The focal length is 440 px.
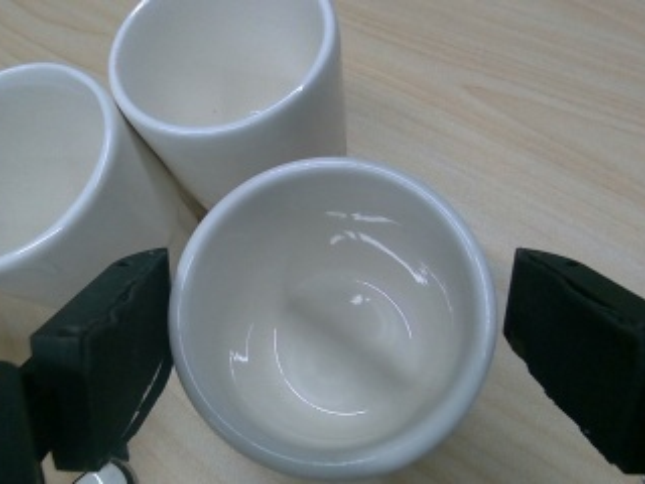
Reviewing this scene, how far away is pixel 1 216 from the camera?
5.25 inches

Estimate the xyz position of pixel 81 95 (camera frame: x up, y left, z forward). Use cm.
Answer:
(4.0, 6.6, 11.6)

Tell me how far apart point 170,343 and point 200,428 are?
8.0 cm

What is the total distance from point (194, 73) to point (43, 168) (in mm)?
61

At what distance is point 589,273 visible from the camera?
82mm

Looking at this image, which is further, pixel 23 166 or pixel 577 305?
pixel 23 166

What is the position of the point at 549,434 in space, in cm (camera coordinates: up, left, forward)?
(-5.7, -6.7, 13.3)

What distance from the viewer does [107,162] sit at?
102 mm

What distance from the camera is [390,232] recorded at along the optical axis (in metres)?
0.10

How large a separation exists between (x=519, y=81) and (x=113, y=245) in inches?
6.50

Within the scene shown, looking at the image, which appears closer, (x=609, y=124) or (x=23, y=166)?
(x=23, y=166)

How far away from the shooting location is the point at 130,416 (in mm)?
69

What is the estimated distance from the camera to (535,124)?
0.17m

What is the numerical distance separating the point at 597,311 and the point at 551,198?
0.10 metres

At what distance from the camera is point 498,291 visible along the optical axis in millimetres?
151

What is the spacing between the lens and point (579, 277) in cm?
8.0

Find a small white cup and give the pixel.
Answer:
[331, 311]

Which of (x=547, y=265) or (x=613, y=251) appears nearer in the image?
(x=547, y=265)
